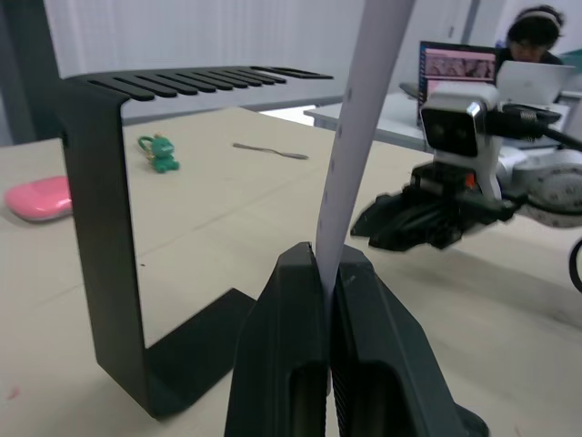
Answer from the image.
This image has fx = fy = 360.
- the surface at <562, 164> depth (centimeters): 28.3
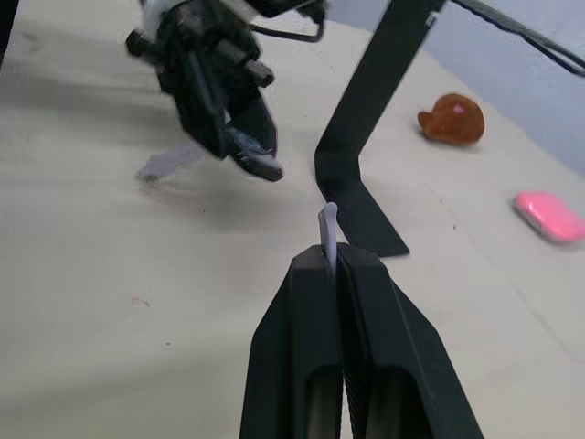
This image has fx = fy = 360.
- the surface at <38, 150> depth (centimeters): 24.3
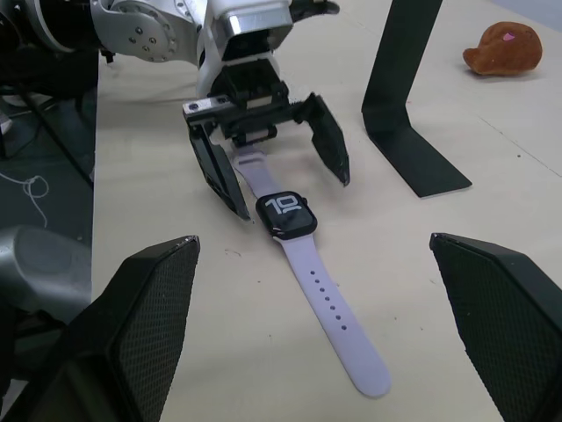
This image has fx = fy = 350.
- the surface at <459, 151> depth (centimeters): 34.0
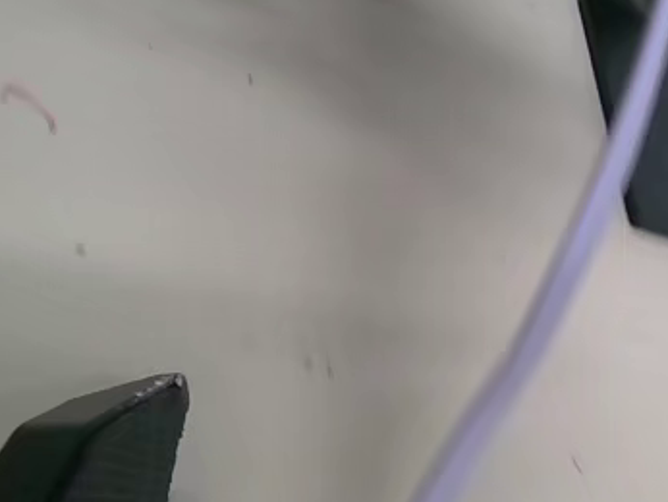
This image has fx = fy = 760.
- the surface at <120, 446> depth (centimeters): 7.9
